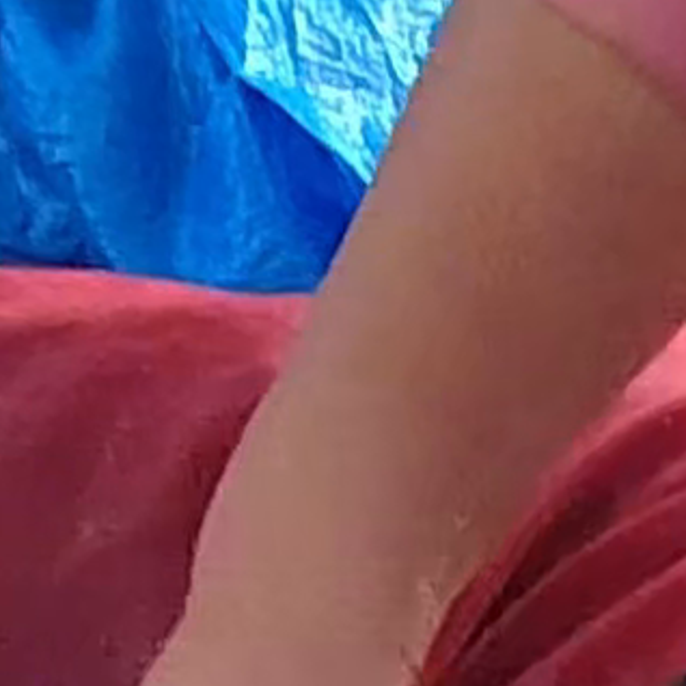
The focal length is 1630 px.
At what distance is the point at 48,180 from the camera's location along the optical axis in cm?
95.1

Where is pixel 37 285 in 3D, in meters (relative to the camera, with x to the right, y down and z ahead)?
(-0.093, -0.017, 0.493)

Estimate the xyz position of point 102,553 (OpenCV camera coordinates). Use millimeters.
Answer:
(-67, 58, 452)

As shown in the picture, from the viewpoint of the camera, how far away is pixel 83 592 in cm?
45.0

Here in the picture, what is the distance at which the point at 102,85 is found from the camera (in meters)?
0.945

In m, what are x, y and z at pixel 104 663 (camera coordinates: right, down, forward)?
(-0.065, 0.087, 0.447)

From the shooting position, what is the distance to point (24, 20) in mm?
998

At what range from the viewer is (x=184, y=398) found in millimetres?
459

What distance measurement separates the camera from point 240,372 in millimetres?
461

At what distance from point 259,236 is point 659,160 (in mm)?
525

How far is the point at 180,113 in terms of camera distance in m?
0.921

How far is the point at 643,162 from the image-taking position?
31.9 centimetres

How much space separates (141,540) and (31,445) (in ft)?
0.136

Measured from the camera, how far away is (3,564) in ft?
1.472
